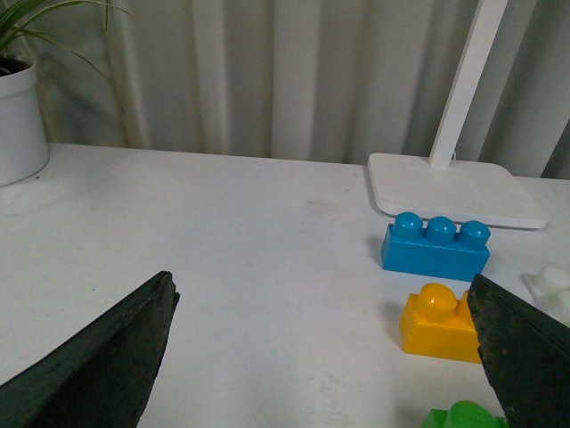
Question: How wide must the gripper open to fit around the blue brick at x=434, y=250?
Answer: around 2.4 in

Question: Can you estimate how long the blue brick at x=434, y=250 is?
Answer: around 3.9 in

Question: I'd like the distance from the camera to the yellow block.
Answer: around 10.4 in

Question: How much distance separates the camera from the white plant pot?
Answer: around 18.6 in

